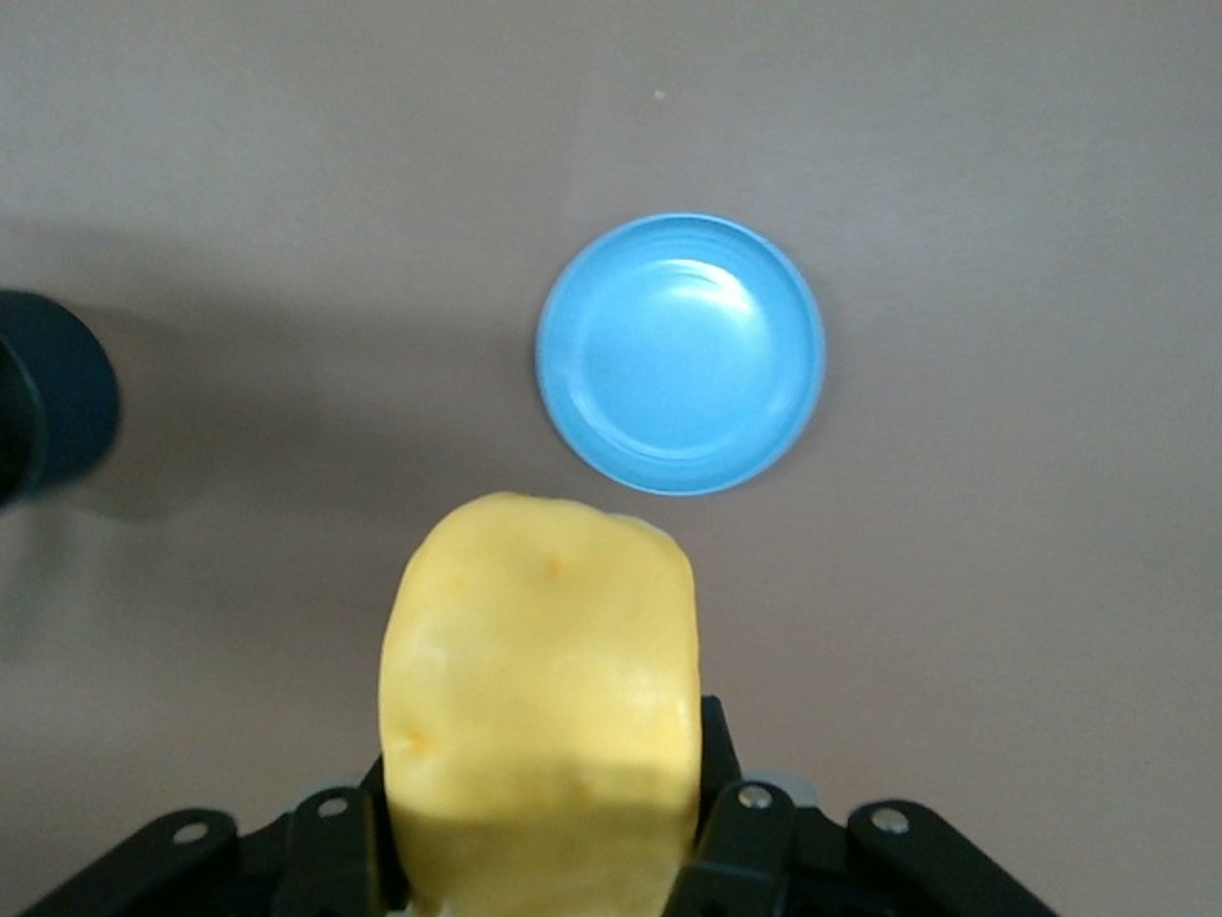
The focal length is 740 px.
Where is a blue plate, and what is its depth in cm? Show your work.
Location: (680, 329)
Edge pixels: (537, 354), (823, 354)
Apparent span = 823 − 537 = 286 px
True span ≈ 20.0 cm
Depth = focal length × true span / apparent span = 740 × 20.0 / 286 = 51.7 cm
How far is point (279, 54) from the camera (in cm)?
51.4
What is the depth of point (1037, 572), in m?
0.55
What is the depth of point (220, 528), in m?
0.61
